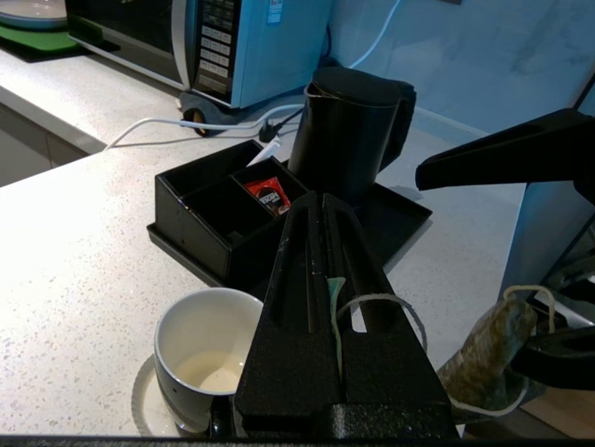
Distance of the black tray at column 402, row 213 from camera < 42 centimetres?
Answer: no
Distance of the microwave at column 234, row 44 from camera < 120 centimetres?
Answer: yes
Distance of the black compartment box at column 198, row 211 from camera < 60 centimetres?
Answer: yes
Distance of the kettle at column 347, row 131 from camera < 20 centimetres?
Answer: no
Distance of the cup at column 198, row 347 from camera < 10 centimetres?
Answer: no
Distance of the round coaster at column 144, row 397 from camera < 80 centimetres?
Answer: yes
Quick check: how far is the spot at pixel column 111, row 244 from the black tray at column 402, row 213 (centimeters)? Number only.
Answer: 42.7
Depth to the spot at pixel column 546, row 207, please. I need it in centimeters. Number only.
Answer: 90.5
